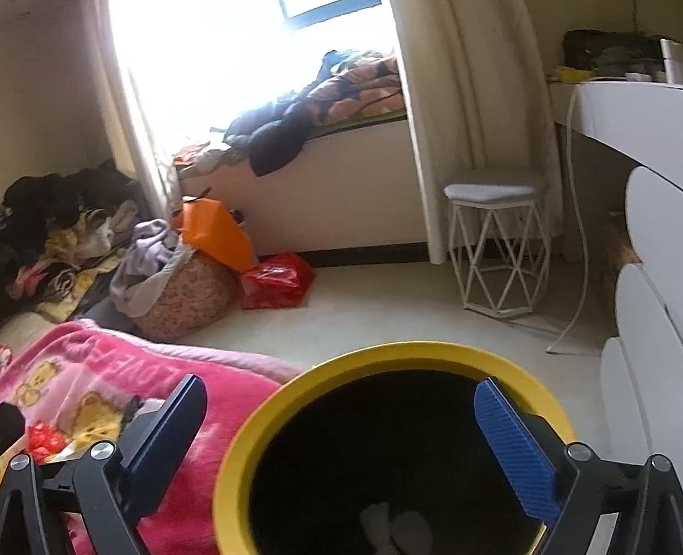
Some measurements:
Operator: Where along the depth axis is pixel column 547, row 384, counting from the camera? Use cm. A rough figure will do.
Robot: 76 cm
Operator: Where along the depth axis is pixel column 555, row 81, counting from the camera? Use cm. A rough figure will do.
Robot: 83 cm
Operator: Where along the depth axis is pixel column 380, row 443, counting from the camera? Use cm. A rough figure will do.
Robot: 32 cm
